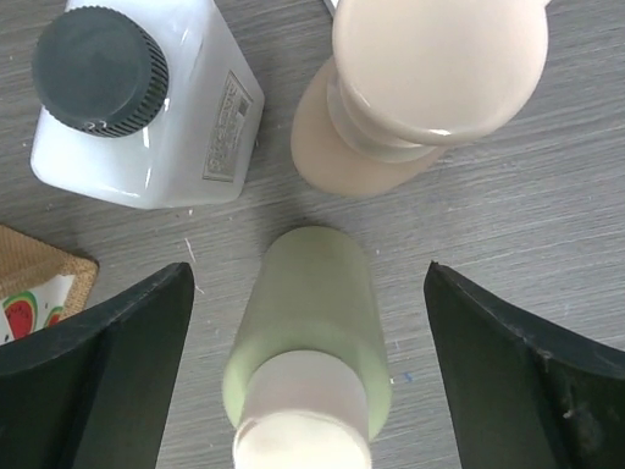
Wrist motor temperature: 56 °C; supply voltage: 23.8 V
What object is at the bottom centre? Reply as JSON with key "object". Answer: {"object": "green bottle"}
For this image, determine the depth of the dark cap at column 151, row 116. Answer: 0.142 metres
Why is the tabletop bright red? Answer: The tabletop isn't red; it is grey.
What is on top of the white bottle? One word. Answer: Cap
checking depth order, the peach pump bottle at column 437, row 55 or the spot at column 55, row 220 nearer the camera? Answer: the peach pump bottle at column 437, row 55
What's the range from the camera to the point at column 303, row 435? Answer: 0.119 metres
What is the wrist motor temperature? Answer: 56 °C
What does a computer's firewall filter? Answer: Network traffic
